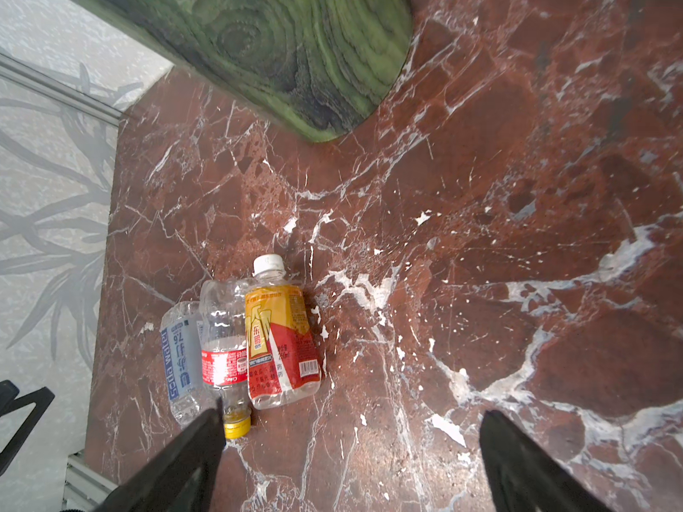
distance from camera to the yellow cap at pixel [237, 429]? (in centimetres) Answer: 31.1 cm.
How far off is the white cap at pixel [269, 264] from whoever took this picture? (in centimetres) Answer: 29.6 cm.
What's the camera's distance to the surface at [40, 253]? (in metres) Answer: 0.618 m.
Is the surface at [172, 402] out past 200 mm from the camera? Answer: Yep.
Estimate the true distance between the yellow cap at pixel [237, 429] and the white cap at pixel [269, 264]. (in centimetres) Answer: 17.0 cm.
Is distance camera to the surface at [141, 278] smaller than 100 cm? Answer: Yep.
